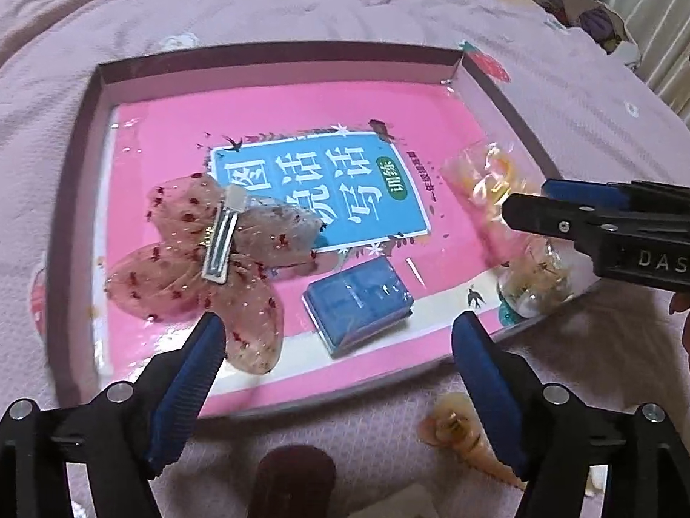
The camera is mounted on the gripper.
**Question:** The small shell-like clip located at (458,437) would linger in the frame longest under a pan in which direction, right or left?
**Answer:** right

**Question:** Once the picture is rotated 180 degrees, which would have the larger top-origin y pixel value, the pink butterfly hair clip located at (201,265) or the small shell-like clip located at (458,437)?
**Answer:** the pink butterfly hair clip

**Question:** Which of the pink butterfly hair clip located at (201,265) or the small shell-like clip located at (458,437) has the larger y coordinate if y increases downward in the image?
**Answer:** the small shell-like clip

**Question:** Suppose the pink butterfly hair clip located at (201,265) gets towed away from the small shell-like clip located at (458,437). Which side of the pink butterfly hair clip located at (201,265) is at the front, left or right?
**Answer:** left

